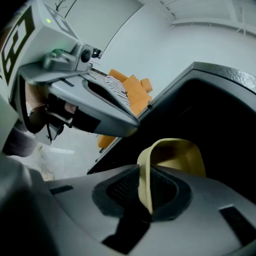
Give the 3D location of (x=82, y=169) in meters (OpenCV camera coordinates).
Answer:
(-0.522, 0.452, 0.737)

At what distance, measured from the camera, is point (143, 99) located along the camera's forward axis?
1048 millimetres

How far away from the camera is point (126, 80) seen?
1580 mm

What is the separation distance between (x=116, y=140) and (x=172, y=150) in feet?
0.48

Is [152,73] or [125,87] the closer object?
[152,73]

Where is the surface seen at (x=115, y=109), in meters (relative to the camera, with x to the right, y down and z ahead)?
(-0.014, -0.020, 0.081)

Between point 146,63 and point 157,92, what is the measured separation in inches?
37.39

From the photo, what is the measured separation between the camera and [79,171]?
0.71 meters

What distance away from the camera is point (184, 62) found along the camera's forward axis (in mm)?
691

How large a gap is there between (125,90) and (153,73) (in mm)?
662

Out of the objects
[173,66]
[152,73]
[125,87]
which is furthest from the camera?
[125,87]

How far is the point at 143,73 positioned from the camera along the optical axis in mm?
1411

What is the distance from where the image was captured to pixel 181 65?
0.74 metres

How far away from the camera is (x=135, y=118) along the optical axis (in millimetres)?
101

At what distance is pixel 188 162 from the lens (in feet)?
0.39

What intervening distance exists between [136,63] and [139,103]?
4.442ft

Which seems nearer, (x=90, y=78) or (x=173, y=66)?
(x=90, y=78)
